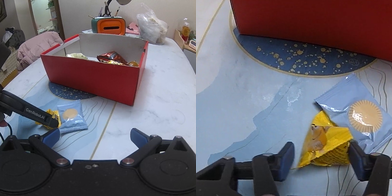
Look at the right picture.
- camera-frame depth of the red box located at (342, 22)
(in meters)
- 0.167 meters
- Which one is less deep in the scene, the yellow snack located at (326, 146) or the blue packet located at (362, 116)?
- the yellow snack
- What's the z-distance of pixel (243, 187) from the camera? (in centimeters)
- 15.2 centimeters
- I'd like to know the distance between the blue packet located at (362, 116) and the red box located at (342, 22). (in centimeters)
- 9.7 centimeters
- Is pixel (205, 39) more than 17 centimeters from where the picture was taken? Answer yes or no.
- yes
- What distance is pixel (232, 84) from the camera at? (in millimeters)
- 194 millimeters
